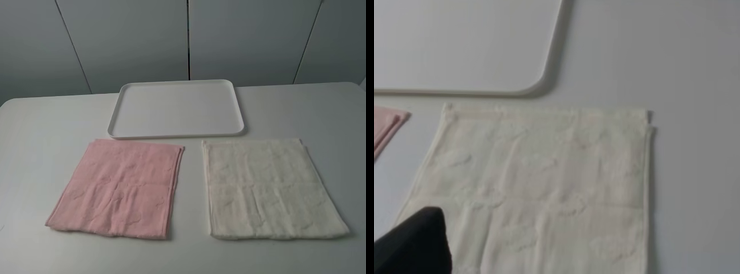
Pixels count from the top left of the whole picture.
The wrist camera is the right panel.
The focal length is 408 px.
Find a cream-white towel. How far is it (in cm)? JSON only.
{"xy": [542, 180], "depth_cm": 42.2}
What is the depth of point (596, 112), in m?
0.475
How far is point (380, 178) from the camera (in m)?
0.439
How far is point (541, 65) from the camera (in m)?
0.536
